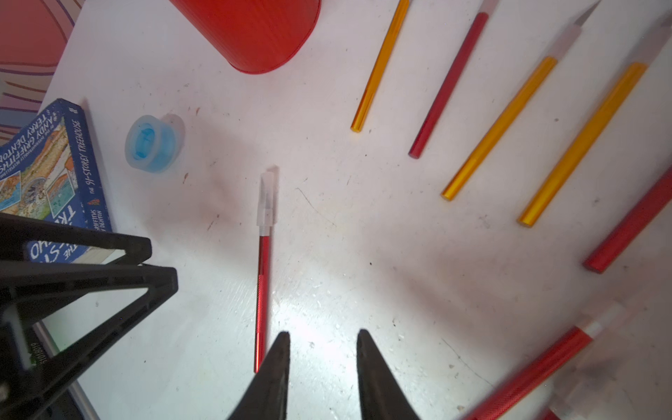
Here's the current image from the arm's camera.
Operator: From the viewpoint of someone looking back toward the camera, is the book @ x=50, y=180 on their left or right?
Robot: right
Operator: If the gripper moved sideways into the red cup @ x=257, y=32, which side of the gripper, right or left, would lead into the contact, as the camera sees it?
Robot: left
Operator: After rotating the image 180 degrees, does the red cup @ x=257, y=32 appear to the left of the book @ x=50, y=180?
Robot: yes
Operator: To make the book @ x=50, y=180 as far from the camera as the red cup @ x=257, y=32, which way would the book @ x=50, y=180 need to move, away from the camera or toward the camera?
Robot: toward the camera
